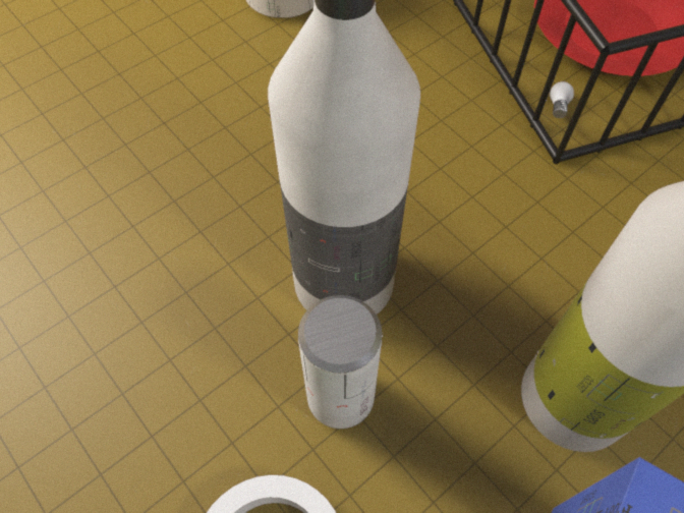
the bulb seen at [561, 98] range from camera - 66.1 centimetres.
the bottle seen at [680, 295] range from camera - 30.3 centimetres.
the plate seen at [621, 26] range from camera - 73.6 centimetres.
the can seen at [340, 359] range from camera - 39.9 centimetres.
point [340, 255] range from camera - 45.4 centimetres.
